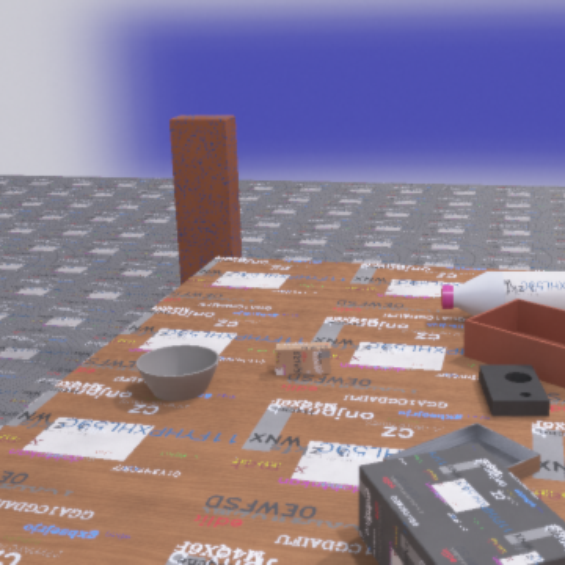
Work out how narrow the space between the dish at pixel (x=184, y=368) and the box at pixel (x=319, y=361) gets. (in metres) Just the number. 0.061
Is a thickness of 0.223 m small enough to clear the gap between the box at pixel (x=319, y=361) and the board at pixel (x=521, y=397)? no
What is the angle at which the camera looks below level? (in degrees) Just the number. 17
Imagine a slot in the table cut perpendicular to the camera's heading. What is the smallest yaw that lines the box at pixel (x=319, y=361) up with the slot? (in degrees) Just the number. 1
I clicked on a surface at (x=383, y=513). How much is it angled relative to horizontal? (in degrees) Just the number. 89
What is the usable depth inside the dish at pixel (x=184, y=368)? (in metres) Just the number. 0.029
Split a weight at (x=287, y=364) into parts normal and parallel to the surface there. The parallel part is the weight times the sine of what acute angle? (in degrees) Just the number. 90
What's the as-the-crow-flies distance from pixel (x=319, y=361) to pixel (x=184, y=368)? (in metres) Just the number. 0.145
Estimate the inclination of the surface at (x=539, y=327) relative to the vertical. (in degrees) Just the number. 1
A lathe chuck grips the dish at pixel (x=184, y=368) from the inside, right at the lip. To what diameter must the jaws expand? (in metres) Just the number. 0.081
